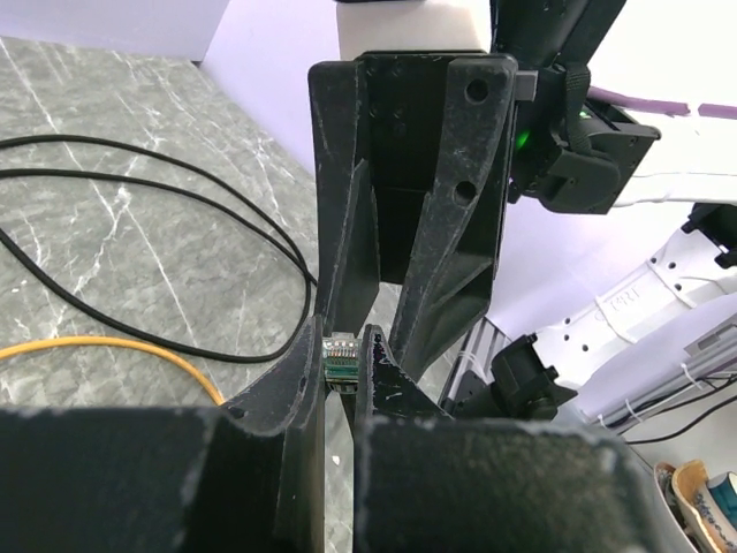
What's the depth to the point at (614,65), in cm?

59.9 centimetres

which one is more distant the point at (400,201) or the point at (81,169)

the point at (81,169)

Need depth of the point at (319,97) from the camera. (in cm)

16.4 centimetres

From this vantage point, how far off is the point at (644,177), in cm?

28.9 centimetres

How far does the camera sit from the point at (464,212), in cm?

15.1 centimetres

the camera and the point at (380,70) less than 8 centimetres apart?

no

